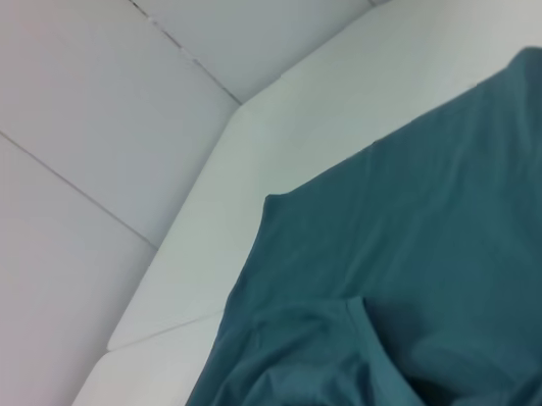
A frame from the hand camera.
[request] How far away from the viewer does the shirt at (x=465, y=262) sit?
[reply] 44.9 cm
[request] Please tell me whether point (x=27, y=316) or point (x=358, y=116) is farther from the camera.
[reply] point (x=27, y=316)
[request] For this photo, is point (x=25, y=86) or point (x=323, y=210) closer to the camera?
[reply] point (x=323, y=210)
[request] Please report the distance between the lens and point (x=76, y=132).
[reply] 107.9 cm
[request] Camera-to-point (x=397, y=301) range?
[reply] 48.0 cm
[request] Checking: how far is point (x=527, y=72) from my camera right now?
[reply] 55.4 cm
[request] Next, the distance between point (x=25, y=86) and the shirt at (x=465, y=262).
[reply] 85.5 cm
